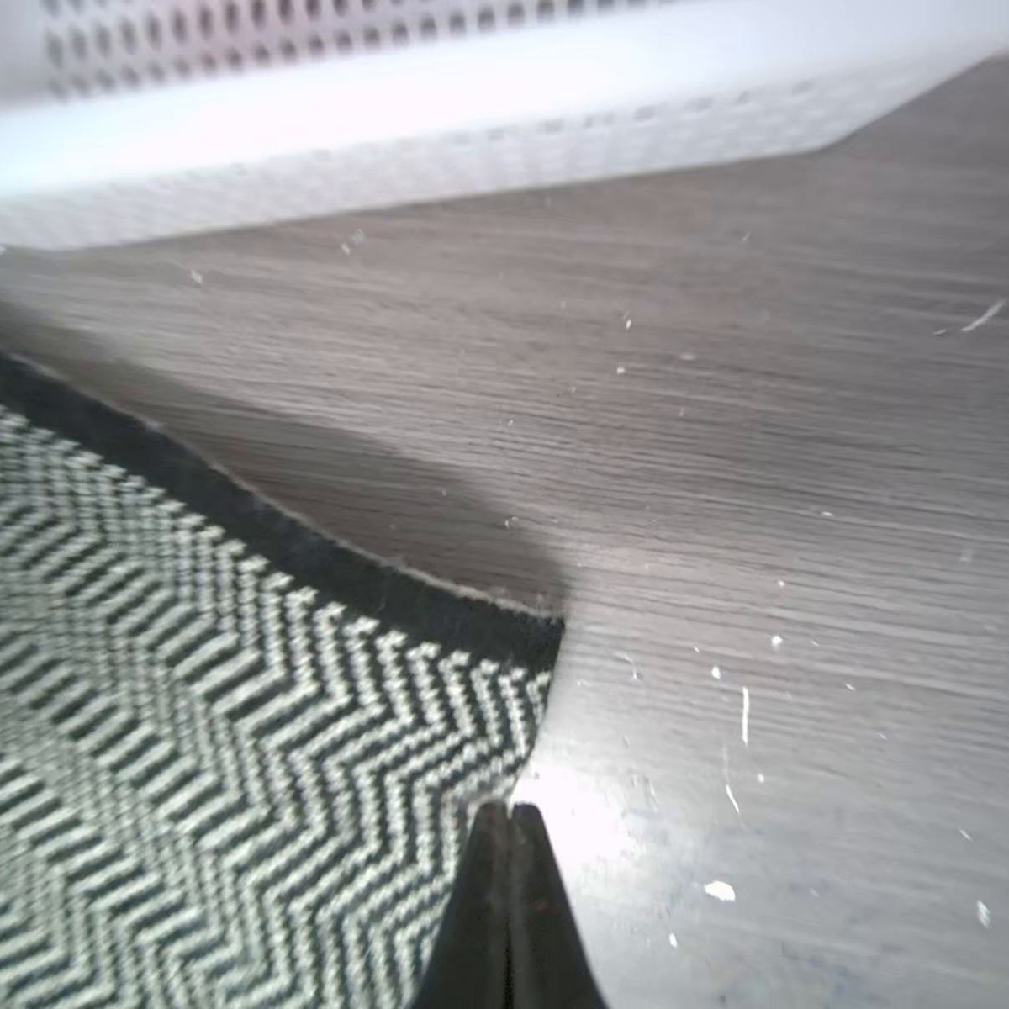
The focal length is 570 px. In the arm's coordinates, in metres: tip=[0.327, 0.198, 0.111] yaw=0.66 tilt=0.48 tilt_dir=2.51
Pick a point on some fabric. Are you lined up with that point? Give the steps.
Fabric: pixel (132, 741)
Spot straight below the gripper: (534, 828)
Offset right in the picture ≈ -0.155 m
Offset up in the picture ≈ -0.029 m (measured parallel to the ground, though from here the point appears above the landing spot)
Picture right, in the arm's axes = (cos(yaw), sin(yaw)) = (cos(0.66), sin(0.66)) = (0.790, 0.613)
Picture up, in the arm's axes = (-sin(yaw), cos(yaw)) = (-0.613, 0.790)
Move = offset right × picture right + offset up × picture up = -0.155 × (0.790, 0.613) + (-0.029) × (-0.613, 0.790) = (-0.105, -0.118) m
Goal = tip + move = (0.327, 0.198) + (-0.105, -0.118) = (0.222, 0.080) m
Length of the move = √((-0.105)² + (-0.118)²) = 0.158 m
Lined up (within 0.02 m)? 0.158 ≥ 0.02, so no
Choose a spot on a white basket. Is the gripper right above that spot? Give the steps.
White basket: pixel (54, 124)
Spot straight below the gripper: (534, 828)
Offset right in the picture ≈ -0.082 m
Offset up in the picture ≈ 0.110 m
Picture right, in the arm's axes = (cos(yaw), sin(yaw)) = (cos(0.66), sin(0.66)) = (0.790, 0.613)
Picture up, in the arm's axes = (-sin(yaw), cos(yaw)) = (-0.613, 0.790)
Move = offset right × picture right + offset up × picture up = -0.082 × (0.790, 0.613) + 0.110 × (-0.613, 0.790) = (-0.132, 0.037) m
Goal = tip + move = (0.327, 0.198) + (-0.132, 0.037) = (0.195, 0.235) m
Length of the move = √((-0.132)² + 0.037²) = 0.137 m
Lined up (within 0.02 m)? 0.137 ≥ 0.02, so no
